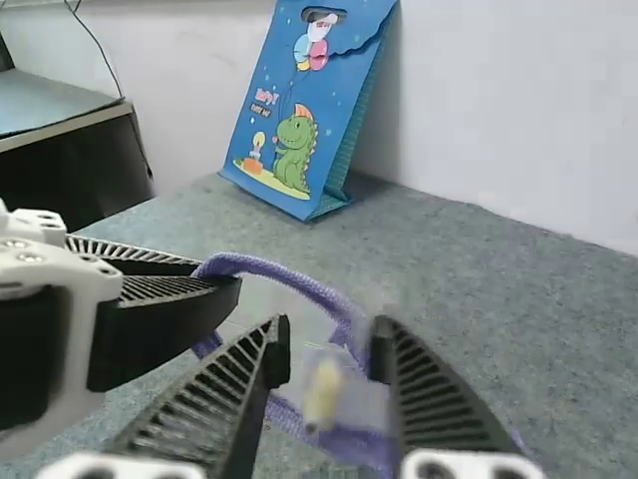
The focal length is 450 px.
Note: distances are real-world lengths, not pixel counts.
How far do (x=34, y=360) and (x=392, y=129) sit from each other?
52.4 cm

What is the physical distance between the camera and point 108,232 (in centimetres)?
57.9

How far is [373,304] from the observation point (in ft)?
1.336

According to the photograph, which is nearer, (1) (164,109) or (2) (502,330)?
(2) (502,330)

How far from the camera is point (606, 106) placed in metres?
0.396

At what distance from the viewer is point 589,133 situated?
0.415 metres

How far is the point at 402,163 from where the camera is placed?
0.589 meters

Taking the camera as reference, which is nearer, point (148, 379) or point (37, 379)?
point (37, 379)

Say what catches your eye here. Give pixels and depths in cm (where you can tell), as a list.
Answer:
- cream stick [325,388]
- blue gift bag [308,110]: 55.0 cm

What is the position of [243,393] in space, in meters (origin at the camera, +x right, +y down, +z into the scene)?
(-0.017, 0.030, 0.088)

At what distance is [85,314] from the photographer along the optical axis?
10.8cm

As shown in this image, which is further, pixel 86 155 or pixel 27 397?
pixel 86 155

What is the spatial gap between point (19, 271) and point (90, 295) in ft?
0.055

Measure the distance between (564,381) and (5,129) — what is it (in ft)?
4.255

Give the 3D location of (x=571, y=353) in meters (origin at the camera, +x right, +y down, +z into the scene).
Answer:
(0.183, 0.086, 0.341)

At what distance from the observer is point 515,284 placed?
16.27 inches

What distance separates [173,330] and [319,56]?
18.89 inches

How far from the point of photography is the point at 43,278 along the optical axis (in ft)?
0.324
